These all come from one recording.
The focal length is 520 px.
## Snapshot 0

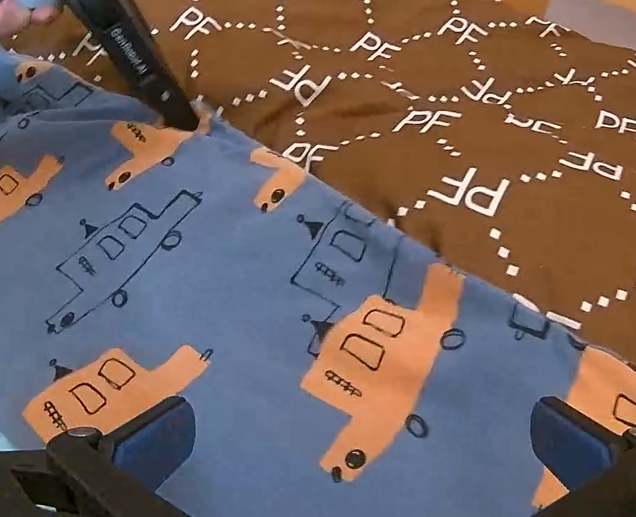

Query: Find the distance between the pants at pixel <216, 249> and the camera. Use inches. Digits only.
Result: 9.2
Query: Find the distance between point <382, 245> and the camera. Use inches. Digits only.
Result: 8.6
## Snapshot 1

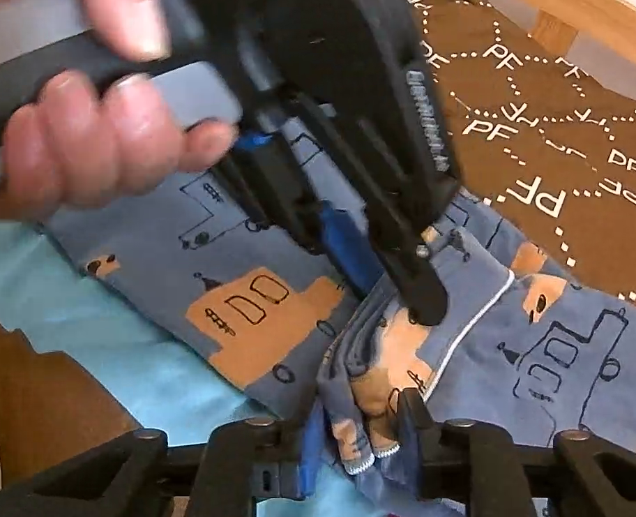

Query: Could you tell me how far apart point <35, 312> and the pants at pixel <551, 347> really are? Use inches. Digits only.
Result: 8.6
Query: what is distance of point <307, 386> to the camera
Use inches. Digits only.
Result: 7.1
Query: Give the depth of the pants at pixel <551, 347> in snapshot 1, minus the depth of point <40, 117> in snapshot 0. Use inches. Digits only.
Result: -3.4
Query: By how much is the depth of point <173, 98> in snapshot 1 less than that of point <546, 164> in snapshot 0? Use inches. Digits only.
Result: 4.5
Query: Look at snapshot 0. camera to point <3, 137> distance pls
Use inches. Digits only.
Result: 11.3
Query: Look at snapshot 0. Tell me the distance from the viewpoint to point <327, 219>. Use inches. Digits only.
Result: 9.2
